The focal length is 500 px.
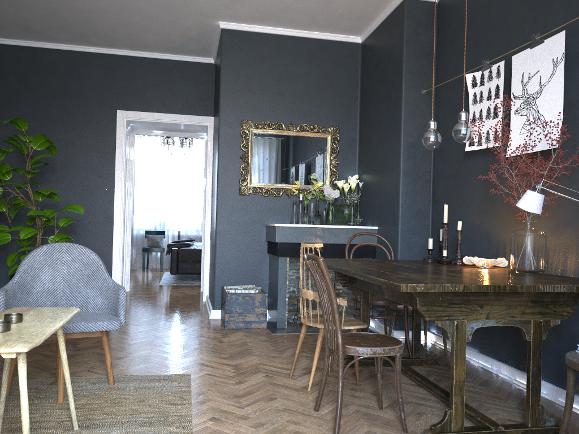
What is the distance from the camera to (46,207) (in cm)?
583

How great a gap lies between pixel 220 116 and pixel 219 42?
884mm

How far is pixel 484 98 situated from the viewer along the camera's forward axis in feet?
11.4

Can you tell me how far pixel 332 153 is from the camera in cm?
534

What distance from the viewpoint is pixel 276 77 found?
5217mm

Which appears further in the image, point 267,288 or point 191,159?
point 191,159

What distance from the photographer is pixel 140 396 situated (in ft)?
8.84

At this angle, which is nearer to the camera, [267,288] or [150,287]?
[267,288]

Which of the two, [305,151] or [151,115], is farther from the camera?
[151,115]

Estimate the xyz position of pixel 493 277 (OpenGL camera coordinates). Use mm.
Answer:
(984, -254, -2414)

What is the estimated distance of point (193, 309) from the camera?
557cm

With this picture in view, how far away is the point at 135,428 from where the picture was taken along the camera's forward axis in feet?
7.48

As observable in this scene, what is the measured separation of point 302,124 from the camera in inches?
206

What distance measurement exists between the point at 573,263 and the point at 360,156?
2.86 meters

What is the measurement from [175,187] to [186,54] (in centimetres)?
478

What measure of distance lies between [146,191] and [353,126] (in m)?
6.22

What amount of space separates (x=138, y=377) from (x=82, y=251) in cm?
83

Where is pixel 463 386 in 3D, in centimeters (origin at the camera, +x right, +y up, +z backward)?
(78, -73, -225)

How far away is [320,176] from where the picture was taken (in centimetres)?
529

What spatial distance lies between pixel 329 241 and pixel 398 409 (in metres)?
2.25

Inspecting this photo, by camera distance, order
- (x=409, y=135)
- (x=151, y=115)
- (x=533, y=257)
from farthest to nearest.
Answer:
(x=151, y=115) → (x=409, y=135) → (x=533, y=257)

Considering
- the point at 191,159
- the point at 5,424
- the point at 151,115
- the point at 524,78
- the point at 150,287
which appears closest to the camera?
the point at 5,424

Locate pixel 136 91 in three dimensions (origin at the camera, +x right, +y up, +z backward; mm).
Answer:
(-1839, 1602, -6029)
